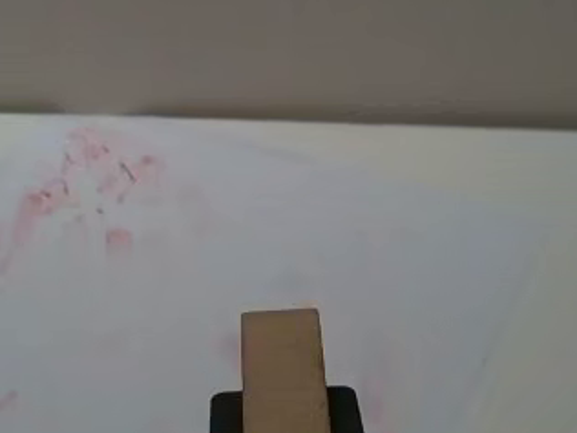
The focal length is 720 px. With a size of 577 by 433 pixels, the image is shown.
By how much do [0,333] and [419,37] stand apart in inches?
9.92

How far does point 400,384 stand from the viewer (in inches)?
11.32

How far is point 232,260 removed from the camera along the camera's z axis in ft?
1.111

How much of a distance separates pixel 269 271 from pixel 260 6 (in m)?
0.143

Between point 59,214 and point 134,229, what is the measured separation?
4.4 cm

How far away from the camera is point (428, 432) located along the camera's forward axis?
0.273 m

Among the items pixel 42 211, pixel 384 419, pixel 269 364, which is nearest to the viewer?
pixel 269 364

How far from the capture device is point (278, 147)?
1.272ft

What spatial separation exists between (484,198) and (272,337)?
212mm

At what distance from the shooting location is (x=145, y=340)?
314mm

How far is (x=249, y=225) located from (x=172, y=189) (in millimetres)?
50

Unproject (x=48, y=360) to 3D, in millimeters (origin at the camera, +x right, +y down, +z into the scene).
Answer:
(-106, 64, 312)

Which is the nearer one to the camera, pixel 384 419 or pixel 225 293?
pixel 384 419

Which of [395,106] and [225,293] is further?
[395,106]

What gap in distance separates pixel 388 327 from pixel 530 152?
125 millimetres

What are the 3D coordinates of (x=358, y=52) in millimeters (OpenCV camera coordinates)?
(37, -88, 386)

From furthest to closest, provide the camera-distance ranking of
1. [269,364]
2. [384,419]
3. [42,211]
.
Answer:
[42,211]
[384,419]
[269,364]

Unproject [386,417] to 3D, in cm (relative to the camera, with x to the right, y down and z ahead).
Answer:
(3.8, 7.8, 27.9)

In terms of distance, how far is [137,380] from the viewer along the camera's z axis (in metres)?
0.302

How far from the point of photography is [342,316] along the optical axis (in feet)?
1.022

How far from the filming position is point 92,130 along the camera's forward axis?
41.6 centimetres

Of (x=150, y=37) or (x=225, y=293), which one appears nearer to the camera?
(x=225, y=293)

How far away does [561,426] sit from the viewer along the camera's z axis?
0.268 meters
